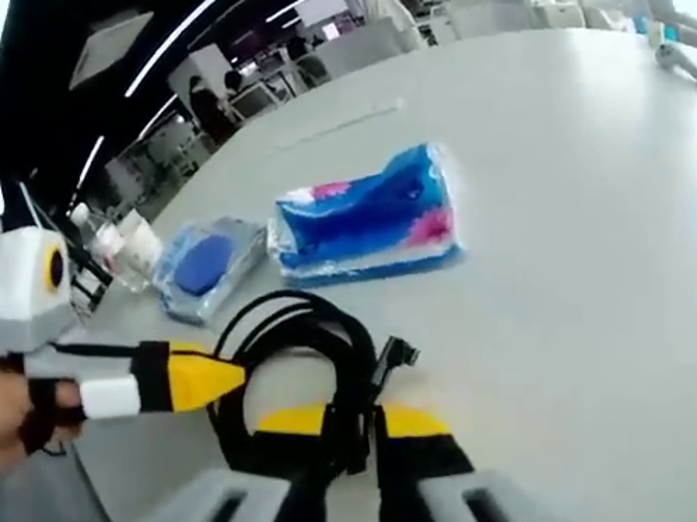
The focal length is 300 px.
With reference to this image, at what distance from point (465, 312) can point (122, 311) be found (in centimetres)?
52.2

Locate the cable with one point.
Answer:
[294, 308]

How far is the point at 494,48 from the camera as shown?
0.476 metres

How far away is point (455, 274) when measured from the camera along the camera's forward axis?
15.2 cm

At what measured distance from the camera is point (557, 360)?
9.6 centimetres

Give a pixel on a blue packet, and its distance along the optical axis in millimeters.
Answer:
[367, 219], 200 millimeters

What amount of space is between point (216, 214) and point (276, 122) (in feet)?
1.493

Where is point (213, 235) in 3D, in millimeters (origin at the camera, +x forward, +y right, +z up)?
(323, -161, 32)

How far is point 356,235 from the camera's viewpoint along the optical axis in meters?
0.205

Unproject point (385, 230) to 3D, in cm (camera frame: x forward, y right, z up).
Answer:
(19.5, 2.5, 2.1)

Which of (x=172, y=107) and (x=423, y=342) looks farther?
(x=172, y=107)

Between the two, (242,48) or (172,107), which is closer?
(242,48)

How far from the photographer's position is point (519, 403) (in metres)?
0.093

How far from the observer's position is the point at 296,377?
154 millimetres

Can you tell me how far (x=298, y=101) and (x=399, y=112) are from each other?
64.9cm

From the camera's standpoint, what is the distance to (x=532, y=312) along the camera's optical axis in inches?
4.57

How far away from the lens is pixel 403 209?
19.1cm

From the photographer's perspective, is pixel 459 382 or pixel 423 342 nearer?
pixel 459 382

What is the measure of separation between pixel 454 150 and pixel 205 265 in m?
0.273
